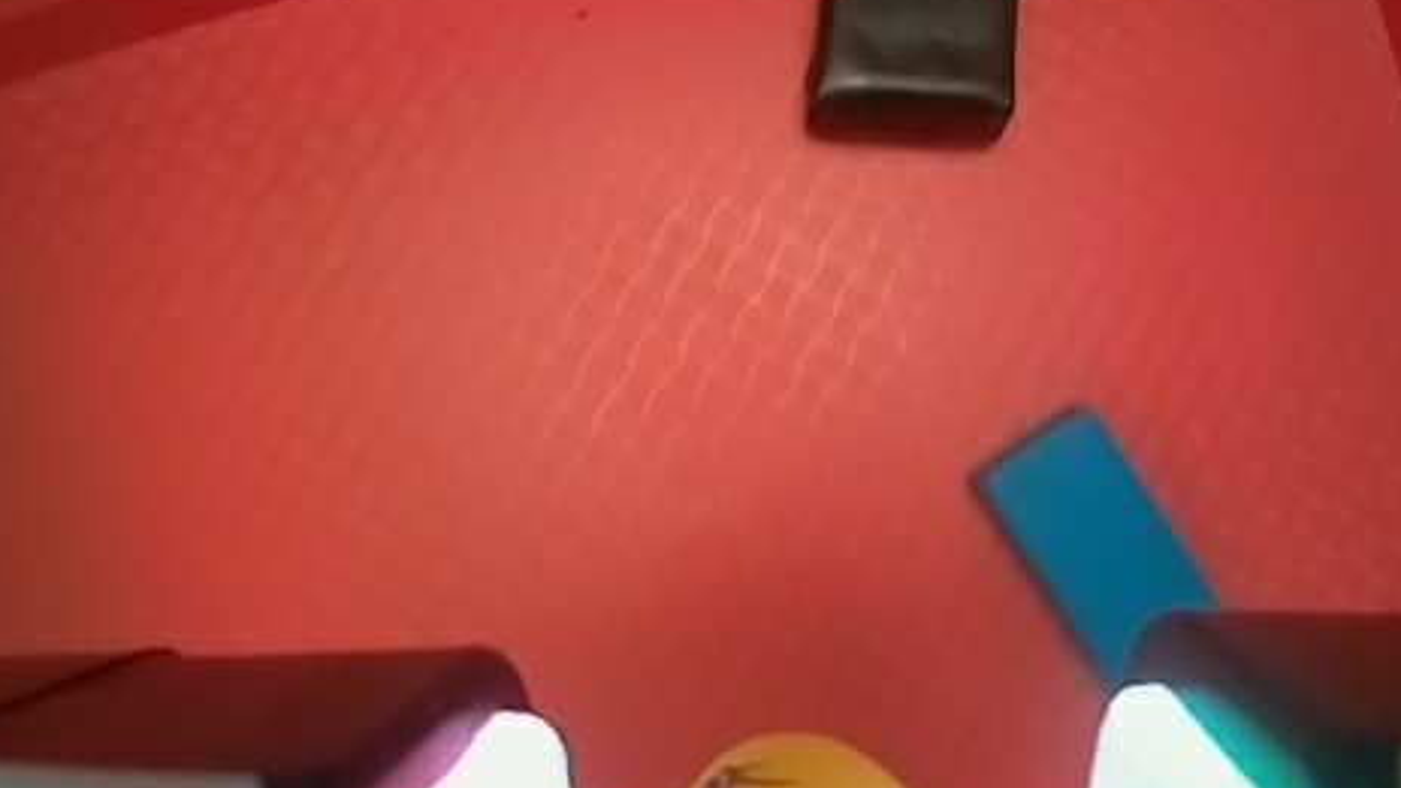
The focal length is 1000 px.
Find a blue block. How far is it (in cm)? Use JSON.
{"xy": [1079, 514], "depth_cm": 21.4}
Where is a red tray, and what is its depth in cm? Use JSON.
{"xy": [372, 264], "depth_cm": 22.7}
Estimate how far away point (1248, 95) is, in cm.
23.3
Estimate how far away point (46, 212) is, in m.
0.226
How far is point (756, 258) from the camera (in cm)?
22.9
